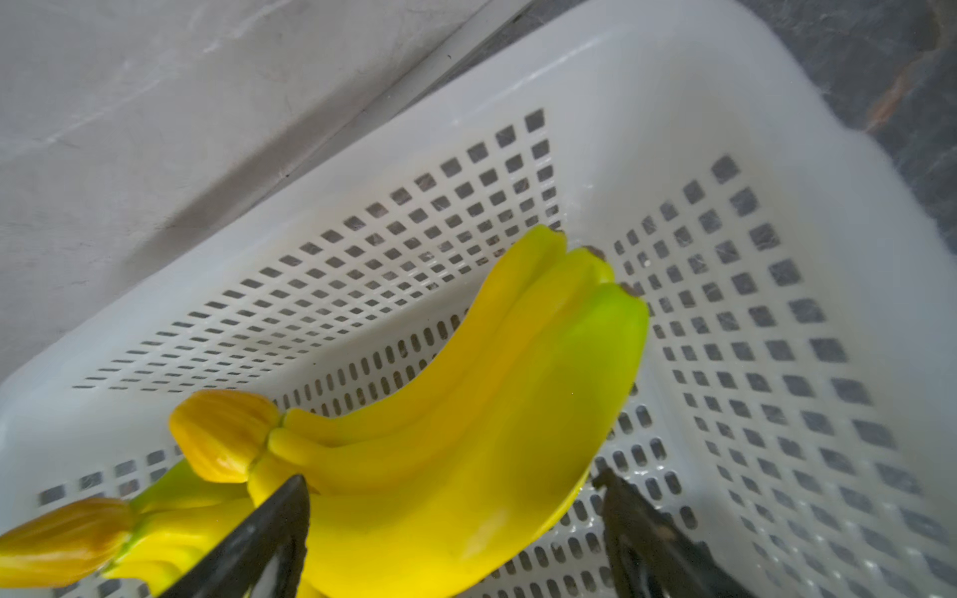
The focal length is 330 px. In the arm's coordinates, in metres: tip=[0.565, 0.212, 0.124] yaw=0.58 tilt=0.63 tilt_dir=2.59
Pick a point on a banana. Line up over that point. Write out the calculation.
Banana: at (360, 468)
Going straight down, the gripper lands at: (473, 475)
Gap right in the picture ≈ -0.049 m
Gap up in the picture ≈ -0.007 m, ignoring height (the point only appears above the landing spot because of the viewpoint)
Picture right, in the arm's axes = (cos(yaw), sin(yaw)) = (cos(0.58), sin(0.58)) = (0.836, 0.548)
Picture up, in the arm's axes = (-sin(yaw), cos(yaw)) = (-0.548, 0.836)
Move = gap right * picture right + gap up * picture up = -0.049 * (0.836, 0.548) + (-0.007) * (-0.548, 0.836) = (-0.037, -0.033) m
Target = tip + move = (0.565, 0.212) + (-0.037, -0.033) = (0.528, 0.179) m
Distance to move = sqrt((-0.037)^2 + (-0.033)^2) = 0.050 m
Lined up before the move (within 0.02 m)? 0.050 >= 0.02, so no
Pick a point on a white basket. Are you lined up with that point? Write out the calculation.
White basket: at (646, 129)
Going straight down, the gripper lands at: (473, 475)
Gap right in the picture ≈ 0.056 m
Gap up in the picture ≈ 0.106 m
Picture right, in the arm's axes = (cos(yaw), sin(yaw)) = (cos(0.58), sin(0.58)) = (0.836, 0.548)
Picture up, in the arm's axes = (-sin(yaw), cos(yaw)) = (-0.548, 0.836)
Move = gap right * picture right + gap up * picture up = 0.056 * (0.836, 0.548) + 0.106 * (-0.548, 0.836) = (-0.011, 0.119) m
Target = tip + move = (0.565, 0.212) + (-0.011, 0.119) = (0.554, 0.331) m
Distance to move = sqrt((-0.011)^2 + 0.119^2) = 0.120 m
Lined up (within 0.02 m)? 0.120 >= 0.02, so no
